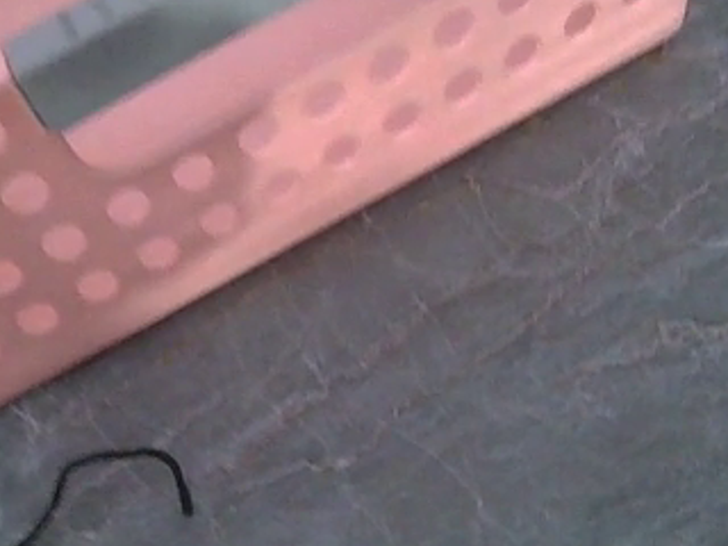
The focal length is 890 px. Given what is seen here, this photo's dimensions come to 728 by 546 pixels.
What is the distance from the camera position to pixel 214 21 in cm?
13.9

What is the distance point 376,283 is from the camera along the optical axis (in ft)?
0.644

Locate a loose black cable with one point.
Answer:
(108, 456)

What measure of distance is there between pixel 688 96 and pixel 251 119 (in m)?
0.101

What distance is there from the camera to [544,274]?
0.187 metres

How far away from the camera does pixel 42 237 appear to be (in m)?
0.165

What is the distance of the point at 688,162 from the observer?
196mm

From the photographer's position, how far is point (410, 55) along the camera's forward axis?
0.582 ft

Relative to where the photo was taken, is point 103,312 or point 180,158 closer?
point 180,158

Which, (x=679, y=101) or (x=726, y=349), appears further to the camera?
(x=679, y=101)

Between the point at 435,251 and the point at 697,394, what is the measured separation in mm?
60

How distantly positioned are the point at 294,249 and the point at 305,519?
66 millimetres

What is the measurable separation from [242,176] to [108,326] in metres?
0.047

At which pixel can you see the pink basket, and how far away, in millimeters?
(203, 135), 165 millimeters

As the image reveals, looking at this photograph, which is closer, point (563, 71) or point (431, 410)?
point (431, 410)

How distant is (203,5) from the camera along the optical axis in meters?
0.136

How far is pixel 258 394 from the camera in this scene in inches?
7.30

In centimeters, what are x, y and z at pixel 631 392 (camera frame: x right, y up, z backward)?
(4.8, -2.2, -16.7)

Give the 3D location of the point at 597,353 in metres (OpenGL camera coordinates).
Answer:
(0.043, -0.015, -0.174)
